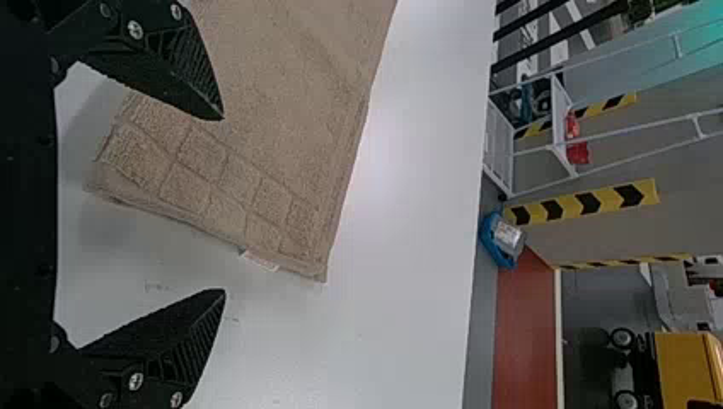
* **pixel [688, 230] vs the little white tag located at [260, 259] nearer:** little white tag located at [260, 259]
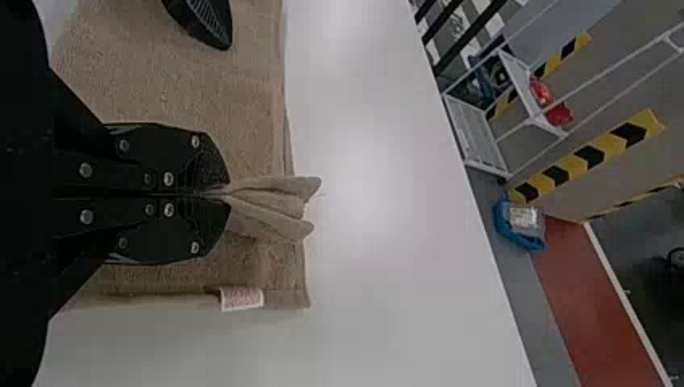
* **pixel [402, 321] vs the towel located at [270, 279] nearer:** towel located at [270, 279]
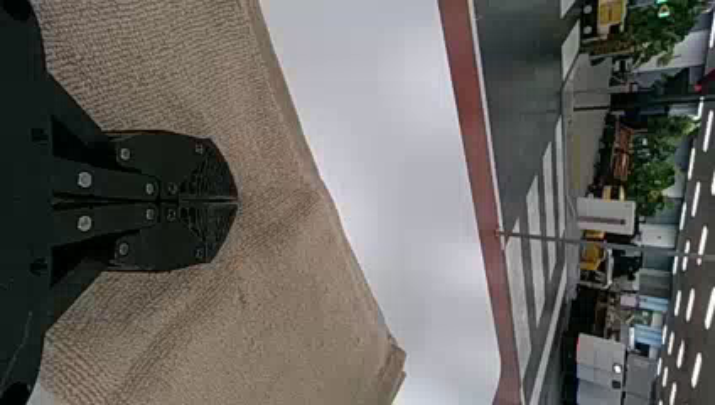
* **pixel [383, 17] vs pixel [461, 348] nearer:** pixel [383, 17]
